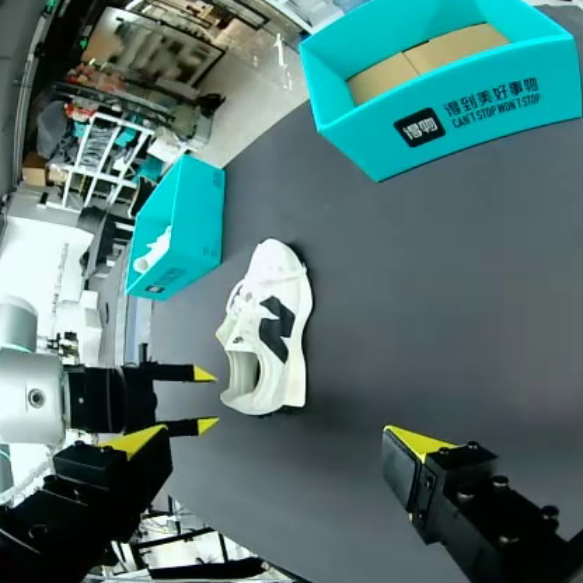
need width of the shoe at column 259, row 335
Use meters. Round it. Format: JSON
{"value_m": 0.12}
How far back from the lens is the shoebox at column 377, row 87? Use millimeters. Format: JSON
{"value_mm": 390}
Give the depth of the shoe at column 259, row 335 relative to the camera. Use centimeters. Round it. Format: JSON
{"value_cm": 42}
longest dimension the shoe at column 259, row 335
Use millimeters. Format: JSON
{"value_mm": 282}
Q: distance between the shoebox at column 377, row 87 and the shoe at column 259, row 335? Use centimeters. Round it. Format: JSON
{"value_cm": 50}
